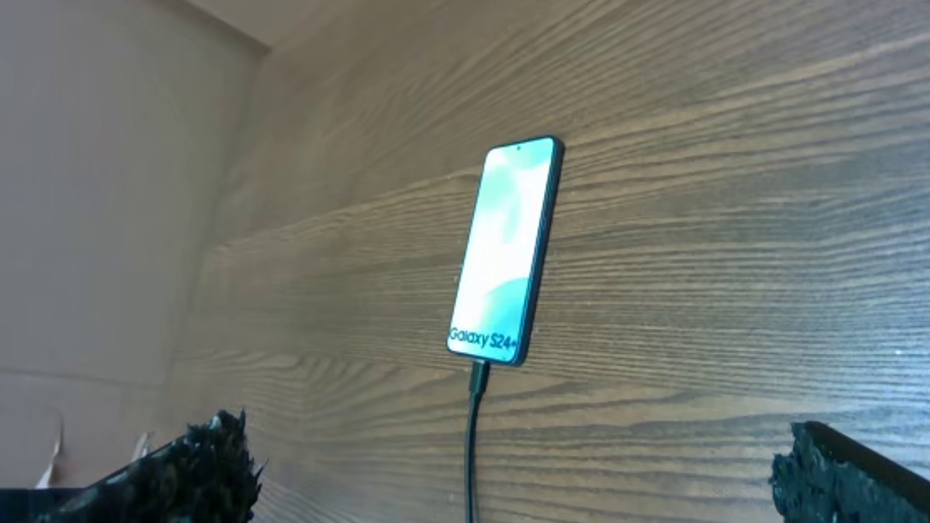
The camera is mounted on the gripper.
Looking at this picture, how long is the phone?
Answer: 156 millimeters
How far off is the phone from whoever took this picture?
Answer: 365 millimeters
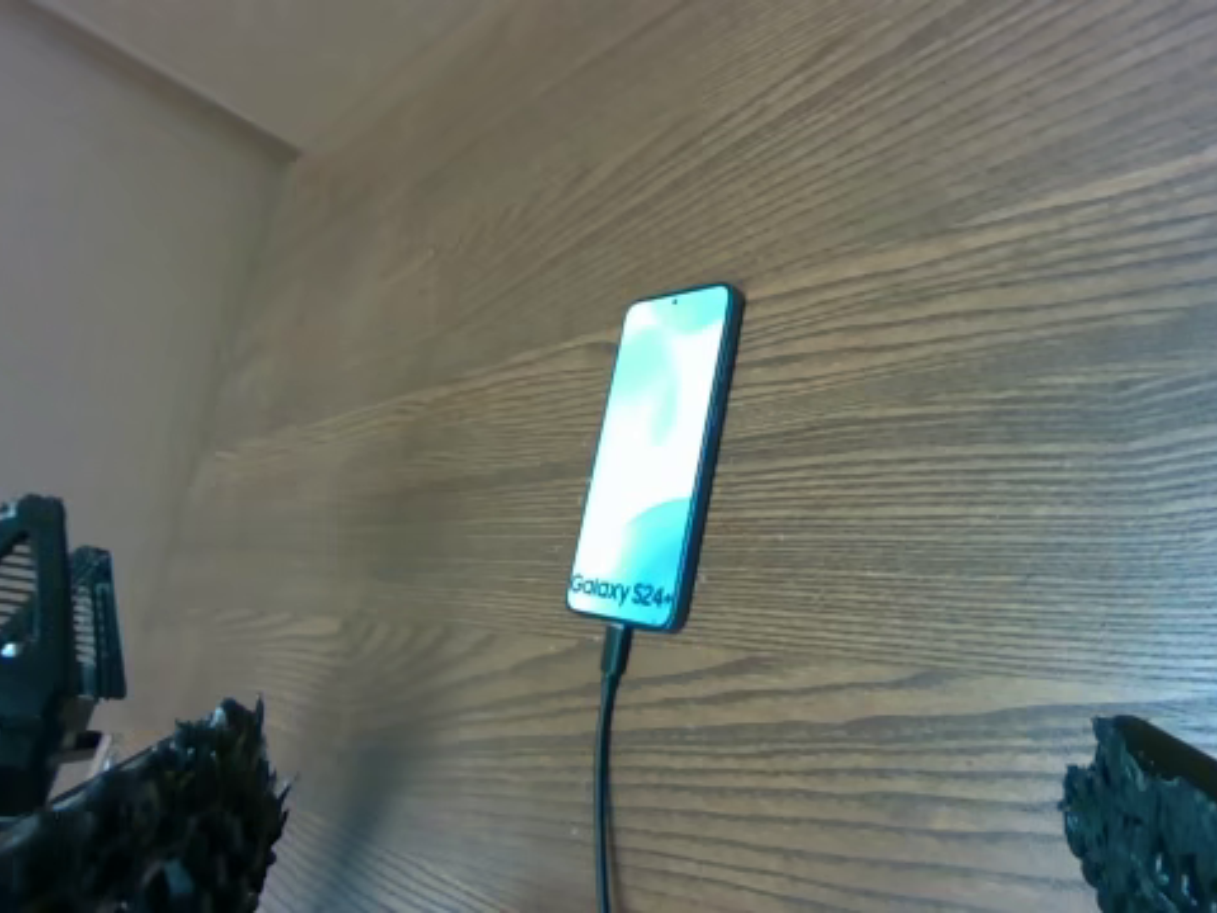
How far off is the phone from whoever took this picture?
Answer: 365 millimeters
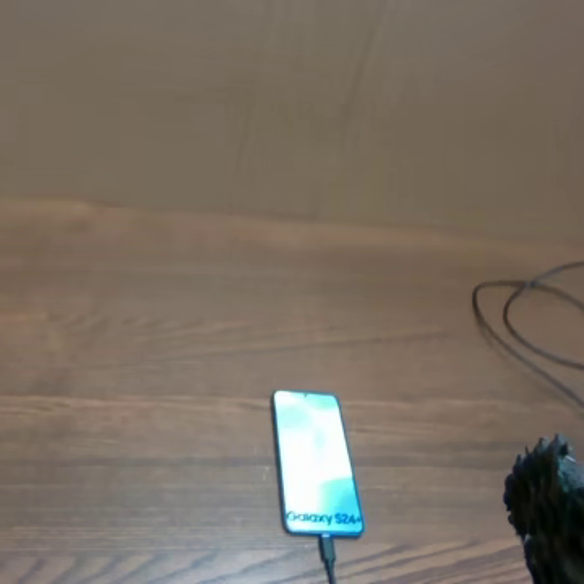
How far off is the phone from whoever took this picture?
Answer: 516 millimeters
